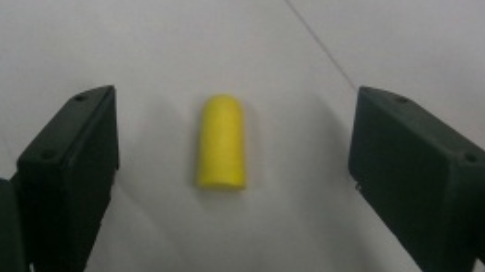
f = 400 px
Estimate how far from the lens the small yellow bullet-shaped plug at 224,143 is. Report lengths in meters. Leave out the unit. 0.10
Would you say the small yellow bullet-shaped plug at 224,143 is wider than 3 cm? nope
